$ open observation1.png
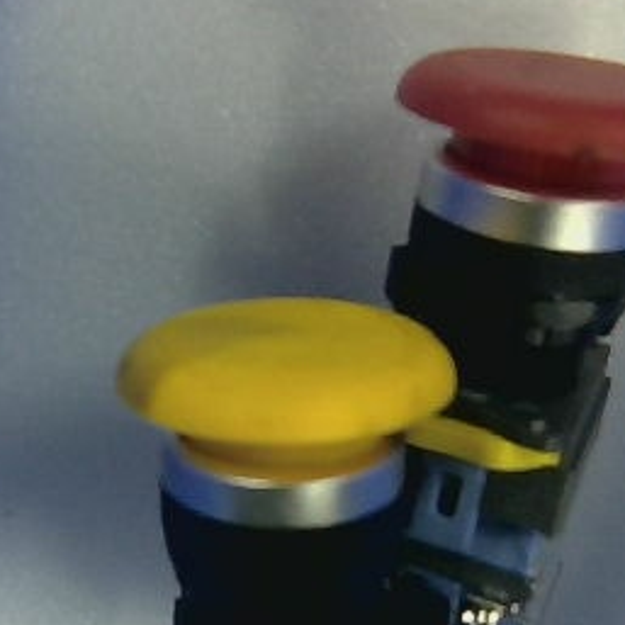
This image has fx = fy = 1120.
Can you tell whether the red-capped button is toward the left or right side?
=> right
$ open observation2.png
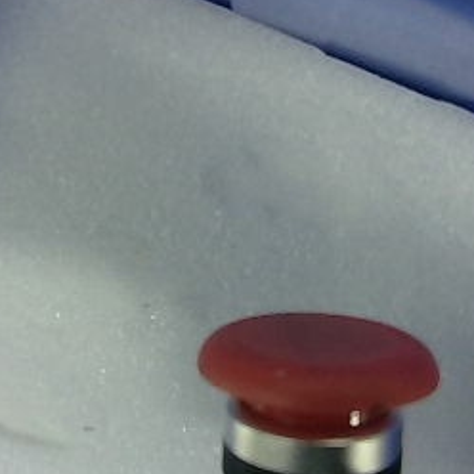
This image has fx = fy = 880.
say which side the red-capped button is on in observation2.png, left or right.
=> right
